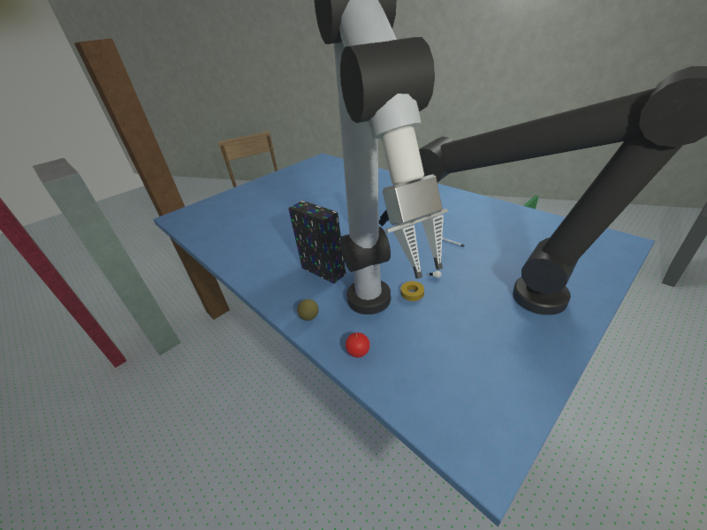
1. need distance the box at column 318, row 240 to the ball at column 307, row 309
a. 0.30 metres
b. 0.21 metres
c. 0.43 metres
b
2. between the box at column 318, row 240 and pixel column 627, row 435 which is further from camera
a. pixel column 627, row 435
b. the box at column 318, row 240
a
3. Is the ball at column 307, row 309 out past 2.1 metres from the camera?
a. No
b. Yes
a
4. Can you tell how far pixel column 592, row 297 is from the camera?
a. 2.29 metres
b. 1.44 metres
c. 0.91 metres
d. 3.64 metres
c
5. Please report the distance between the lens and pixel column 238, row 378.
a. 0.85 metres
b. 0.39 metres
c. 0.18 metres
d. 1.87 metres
d
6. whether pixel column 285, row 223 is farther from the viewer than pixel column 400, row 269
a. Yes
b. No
a
